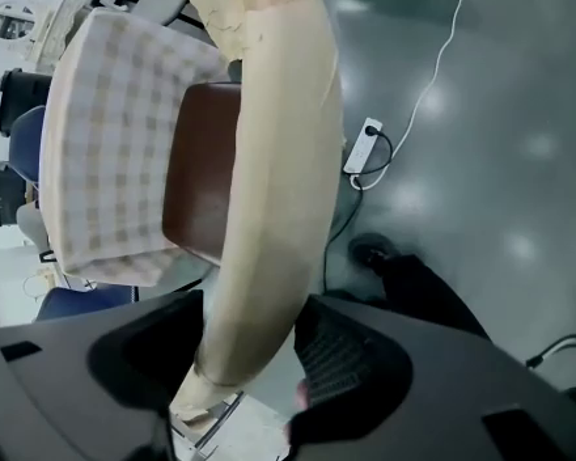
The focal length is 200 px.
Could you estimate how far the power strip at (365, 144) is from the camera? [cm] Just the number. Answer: 61.7
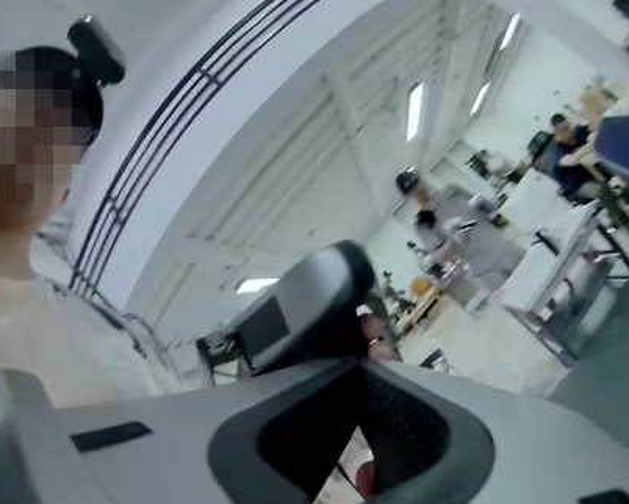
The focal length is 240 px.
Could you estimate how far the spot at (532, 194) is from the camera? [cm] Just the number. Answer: 277.7
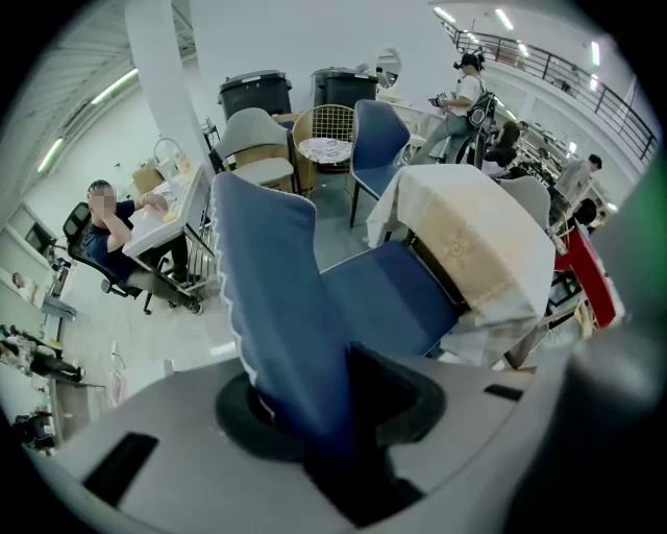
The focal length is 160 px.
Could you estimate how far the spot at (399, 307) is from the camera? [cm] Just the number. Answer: 45.9
